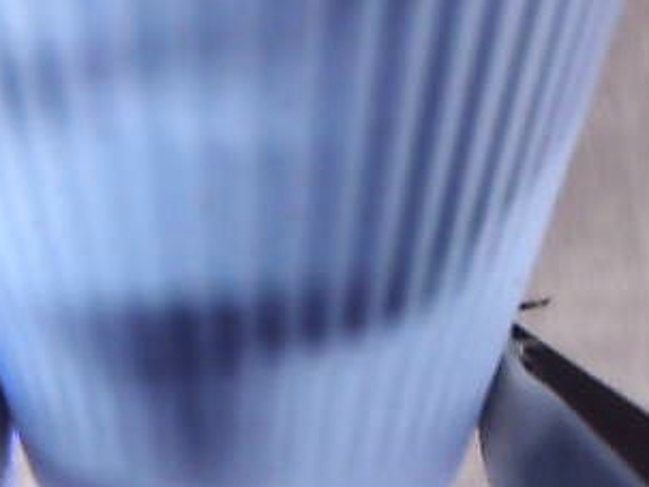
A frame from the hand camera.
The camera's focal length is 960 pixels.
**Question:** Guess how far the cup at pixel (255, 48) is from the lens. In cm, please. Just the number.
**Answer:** 6.7

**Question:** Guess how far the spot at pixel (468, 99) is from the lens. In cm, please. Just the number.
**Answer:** 7.5

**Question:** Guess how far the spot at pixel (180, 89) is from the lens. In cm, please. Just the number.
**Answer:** 6.8

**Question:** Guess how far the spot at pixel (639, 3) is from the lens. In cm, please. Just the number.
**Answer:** 23.5

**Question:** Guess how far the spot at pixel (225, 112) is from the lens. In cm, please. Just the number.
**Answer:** 7.0

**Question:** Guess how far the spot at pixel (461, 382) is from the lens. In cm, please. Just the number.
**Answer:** 10.5

